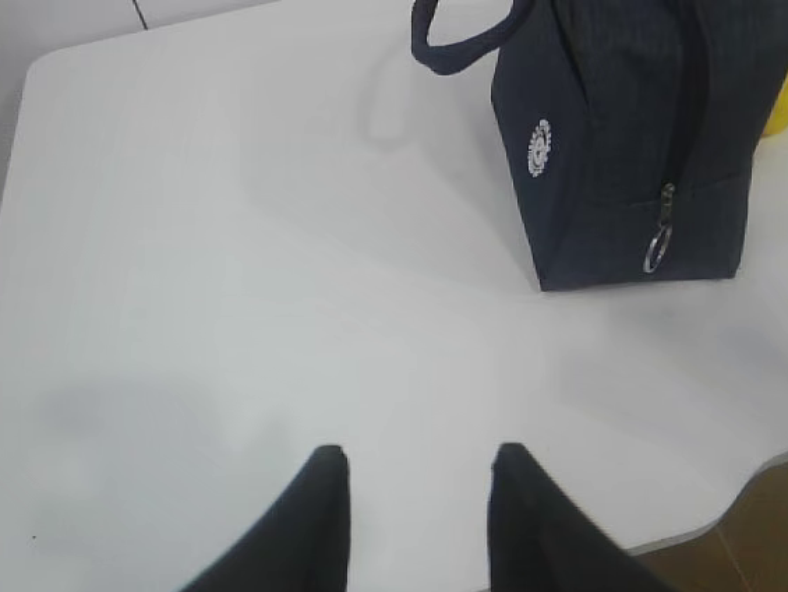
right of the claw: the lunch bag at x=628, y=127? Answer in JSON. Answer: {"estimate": true}
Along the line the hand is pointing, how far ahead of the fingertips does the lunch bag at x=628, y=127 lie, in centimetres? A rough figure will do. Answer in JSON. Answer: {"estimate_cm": 27}
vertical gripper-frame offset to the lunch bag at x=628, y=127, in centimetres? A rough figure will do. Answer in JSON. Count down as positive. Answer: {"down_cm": -4}
